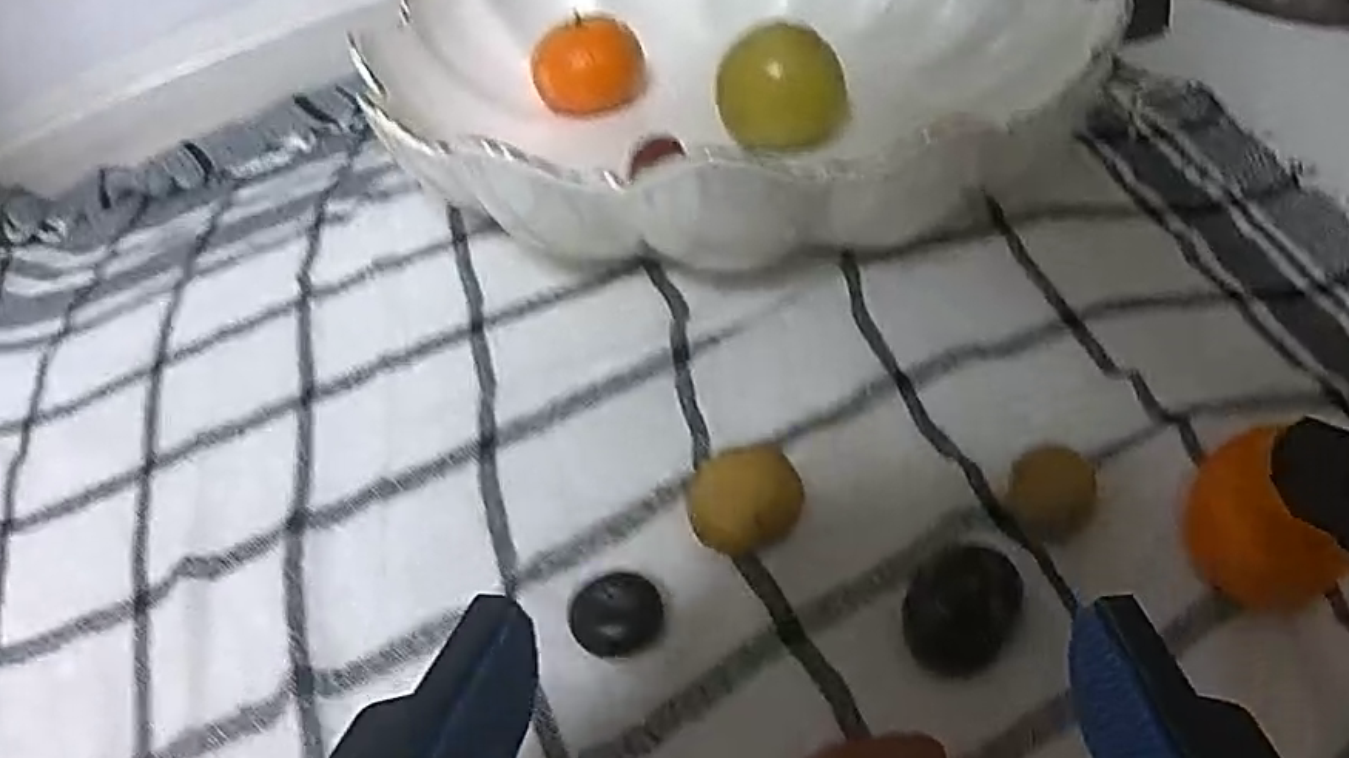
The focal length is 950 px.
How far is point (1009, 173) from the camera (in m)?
0.28
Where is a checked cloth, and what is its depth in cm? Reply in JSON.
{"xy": [165, 487], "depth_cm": 24.0}
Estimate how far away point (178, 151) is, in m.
0.38
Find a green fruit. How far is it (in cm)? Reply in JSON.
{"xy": [782, 83], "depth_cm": 32.0}
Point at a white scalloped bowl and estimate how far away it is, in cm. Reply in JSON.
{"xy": [970, 42], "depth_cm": 37.3}
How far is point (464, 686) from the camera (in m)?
0.09
